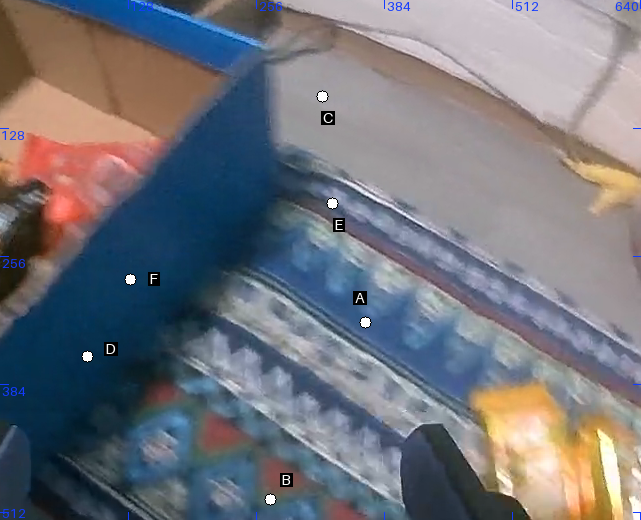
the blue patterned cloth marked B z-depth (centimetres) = 26.9
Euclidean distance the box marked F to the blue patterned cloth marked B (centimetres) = 11.9
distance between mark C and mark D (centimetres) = 76.2
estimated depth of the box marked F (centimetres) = 24.4
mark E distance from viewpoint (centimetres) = 33.8
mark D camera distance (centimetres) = 24.3
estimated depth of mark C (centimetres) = 93.8
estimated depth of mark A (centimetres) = 31.5
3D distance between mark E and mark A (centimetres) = 6.8
